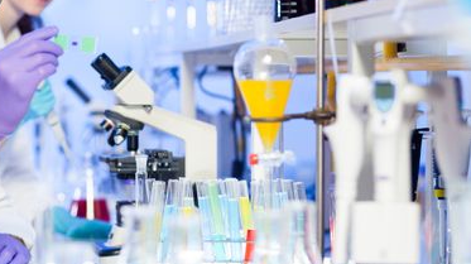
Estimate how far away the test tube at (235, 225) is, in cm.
198.3
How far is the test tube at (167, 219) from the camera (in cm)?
205.1
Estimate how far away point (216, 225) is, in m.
1.988
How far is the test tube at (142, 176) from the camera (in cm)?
229.7
